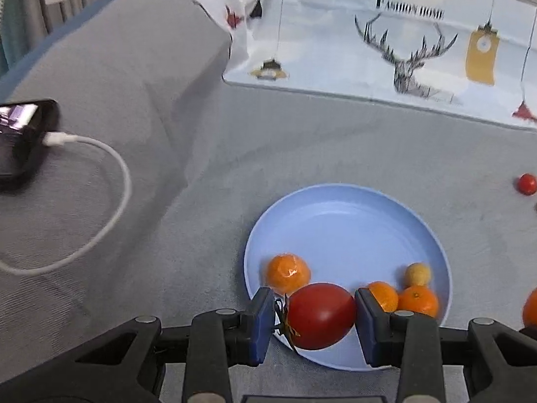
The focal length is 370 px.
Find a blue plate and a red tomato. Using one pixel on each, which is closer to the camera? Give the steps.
Blue plate: pixel (355, 237), depth ~ 37.5 cm
Red tomato: pixel (322, 310), depth ~ 13.2 cm
Compare the depths: 13.2 < 37.5
Closer: red tomato
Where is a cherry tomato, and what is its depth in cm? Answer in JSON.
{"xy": [527, 184], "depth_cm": 45.7}
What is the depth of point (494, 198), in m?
0.451
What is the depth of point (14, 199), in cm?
16.9
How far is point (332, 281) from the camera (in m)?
0.340
